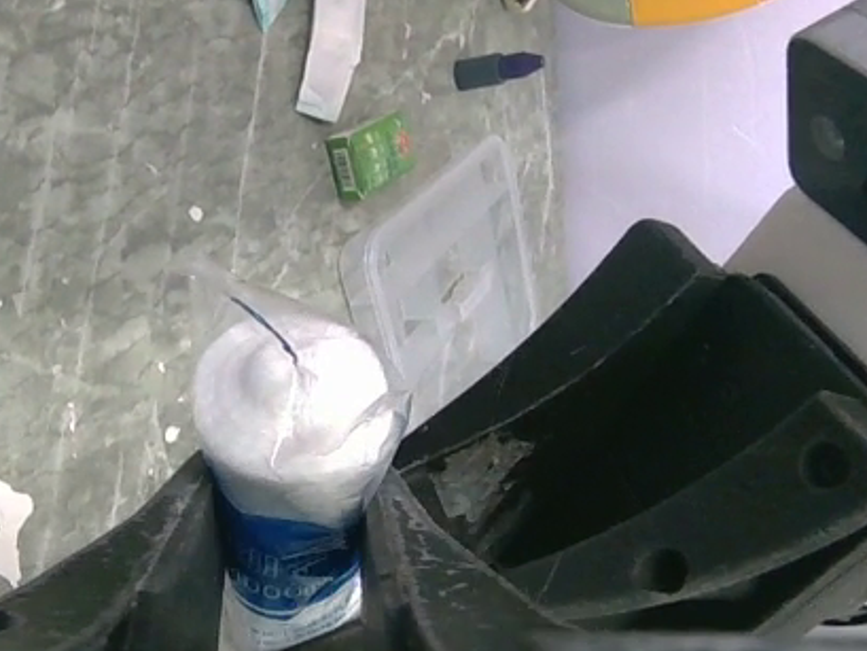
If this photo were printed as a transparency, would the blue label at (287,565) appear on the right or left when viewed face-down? right
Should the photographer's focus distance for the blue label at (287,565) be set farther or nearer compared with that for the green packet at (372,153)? nearer
